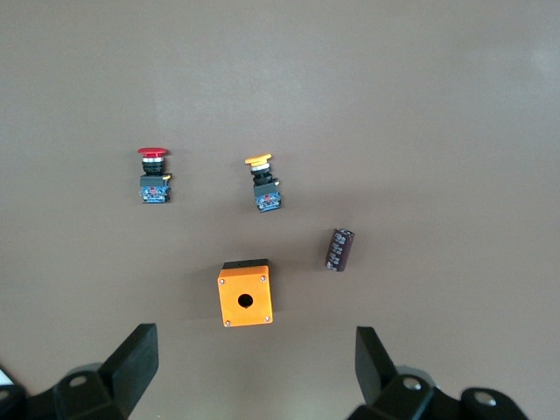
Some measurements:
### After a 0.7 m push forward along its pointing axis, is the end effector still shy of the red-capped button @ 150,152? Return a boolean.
false

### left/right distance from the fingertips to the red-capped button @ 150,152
Close to 17 cm left.

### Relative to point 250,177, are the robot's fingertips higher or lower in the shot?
In the shot, the robot's fingertips appear lower than point 250,177.

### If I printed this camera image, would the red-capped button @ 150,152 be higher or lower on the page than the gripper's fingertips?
The red-capped button @ 150,152 is higher in the camera image.

